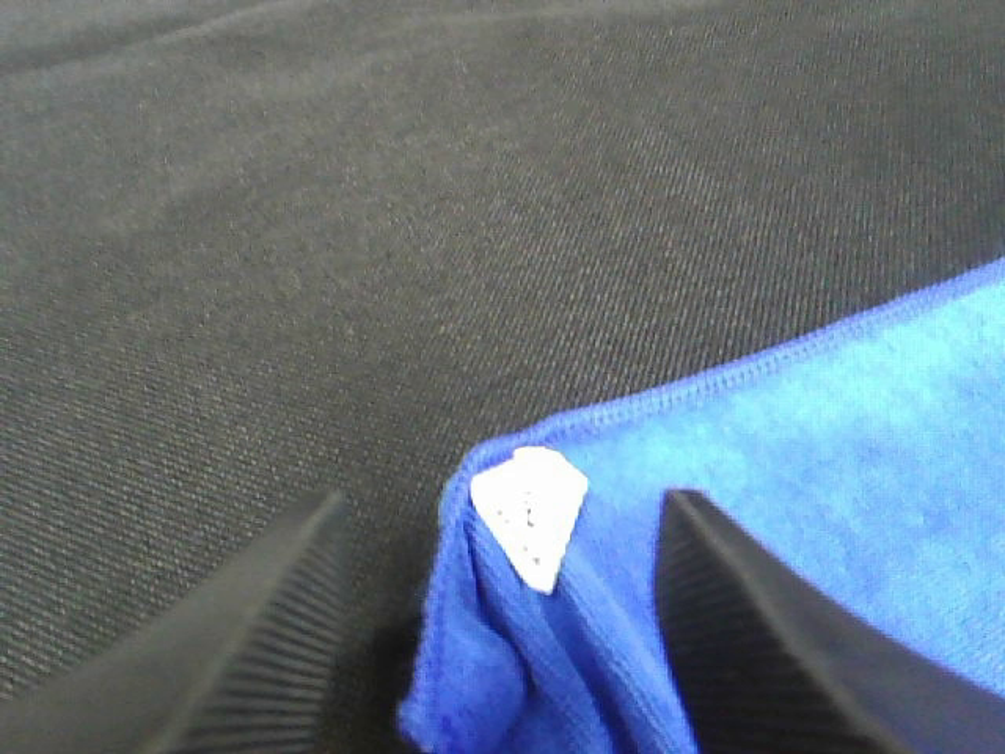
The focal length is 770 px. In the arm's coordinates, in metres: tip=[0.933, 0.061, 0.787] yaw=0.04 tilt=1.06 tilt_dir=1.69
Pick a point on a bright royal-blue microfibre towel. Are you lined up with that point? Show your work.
Bright royal-blue microfibre towel: at (850, 443)
Spot straight below the gripper: (522, 638)
Offset right in the image ~ 0.077 m
Offset up in the image ~ 0.045 m
Image right, in the arm's axes = (cos(yaw), sin(yaw)) = (cos(0.04), sin(0.04)) = (0.999, 0.040)
Image up, in the arm's axes = (-sin(yaw), cos(yaw)) = (-0.040, 0.999)
Move = offset right * image right + offset up * image up = 0.077 * (0.999, 0.040) + 0.045 * (-0.040, 0.999) = (0.075, 0.048) m
Goal = tip + move = (0.933, 0.061) + (0.075, 0.048) = (1.008, 0.109) m
Length of the move = sqrt(0.075**2 + 0.048**2) = 0.089 m
Lined up (within 0.02 m)? 0.089 >= 0.02, so no
